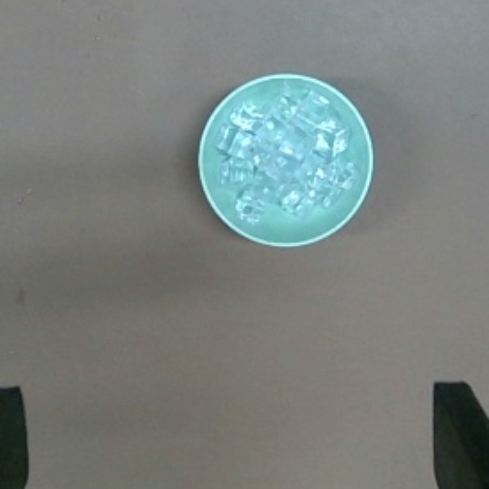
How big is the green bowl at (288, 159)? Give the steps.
Physical size ≈ 13.7 cm
Edge pixels: (198, 160), (373, 160)
Apparent size = 373 - 198 = 175 px
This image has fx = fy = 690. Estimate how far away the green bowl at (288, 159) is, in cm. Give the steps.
Depth = focal length · physical size / apparent size = 690 · 13.7 / 175 = 54.0 cm
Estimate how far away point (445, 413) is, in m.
0.142
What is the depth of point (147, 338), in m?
0.605
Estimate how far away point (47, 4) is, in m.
0.571
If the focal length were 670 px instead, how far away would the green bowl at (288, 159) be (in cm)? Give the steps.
Depth = focal length · physical size / apparent size = 670 · 13.7 / 175 = 52.5 cm
